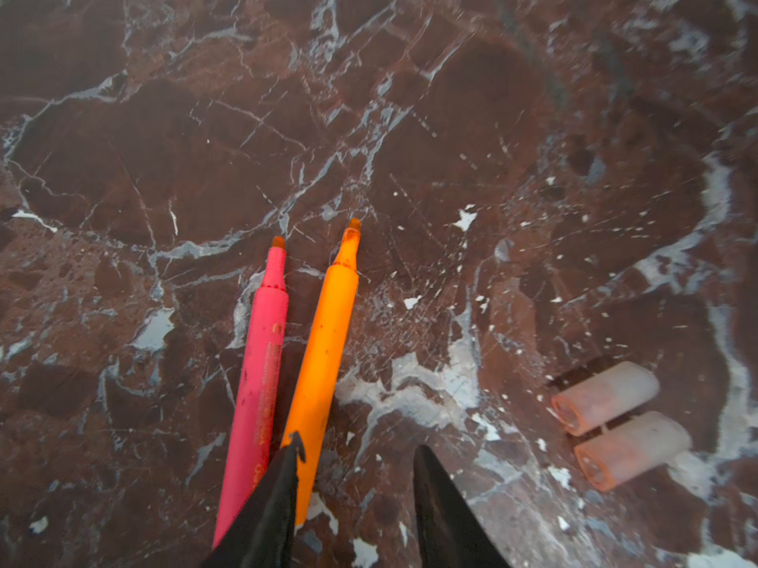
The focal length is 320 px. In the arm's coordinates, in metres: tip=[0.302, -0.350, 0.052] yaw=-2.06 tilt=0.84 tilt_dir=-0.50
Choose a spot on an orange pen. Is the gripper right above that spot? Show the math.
Orange pen: pixel (311, 405)
Going straight down, the gripper lands at: (352, 452)
Gap right in the picture ≈ -0.016 m
Gap up in the picture ≈ 0.017 m
Picture right, in the arm's axes = (cos(yaw), sin(yaw)) = (cos(-2.06), sin(-2.06)) = (-0.470, -0.883)
Picture up, in the arm's axes = (-sin(yaw), cos(yaw)) = (0.883, -0.470)
Move = gap right · picture right + gap up · picture up = -0.016 · (-0.470, -0.883) + 0.017 · (0.883, -0.470) = (0.023, 0.006) m
Target = tip + move = (0.302, -0.350) + (0.023, 0.006) = (0.325, -0.344) m
Length of the move = √(0.023² + 0.006²) = 0.024 m
Lined up (within 0.02 m)? 0.024 ≥ 0.02, so no
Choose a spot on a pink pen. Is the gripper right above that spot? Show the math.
Pink pen: pixel (251, 430)
Going straight down, the gripper lands at: (352, 452)
Gap right in the picture ≈ -0.039 m
Gap up in the picture ≈ 0.009 m
Picture right, in the arm's axes = (cos(yaw), sin(yaw)) = (cos(-2.06), sin(-2.06)) = (-0.470, -0.883)
Picture up, in the arm's axes = (-sin(yaw), cos(yaw)) = (0.883, -0.470)
Move = gap right · picture right + gap up · picture up = -0.039 · (-0.470, -0.883) + 0.009 · (0.883, -0.470) = (0.026, 0.030) m
Target = tip + move = (0.302, -0.350) + (0.026, 0.030) = (0.328, -0.320) m
Length of the move = √(0.026² + 0.030²) = 0.040 m
Lined up (within 0.02 m)? 0.040 ≥ 0.02, so no
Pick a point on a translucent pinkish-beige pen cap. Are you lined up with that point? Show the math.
Translucent pinkish-beige pen cap: pixel (624, 387)
Going straight down, the gripper lands at: (352, 452)
Gap right in the picture ≈ 0.106 m
Gap up in the picture ≈ 0.022 m
Picture right, in the arm's axes = (cos(yaw), sin(yaw)) = (cos(-2.06), sin(-2.06)) = (-0.470, -0.883)
Picture up, in the arm's axes = (-sin(yaw), cos(yaw)) = (0.883, -0.470)
Move = gap right · picture right + gap up · picture up = 0.106 · (-0.470, -0.883) + 0.022 · (0.883, -0.470) = (-0.030, -0.104) m
Target = tip + move = (0.302, -0.350) + (-0.030, -0.104) = (0.272, -0.454) m
Length of the move = √((-0.030)² + (-0.104)²) = 0.108 m
Lined up (within 0.02 m)? 0.108 ≥ 0.02, so no
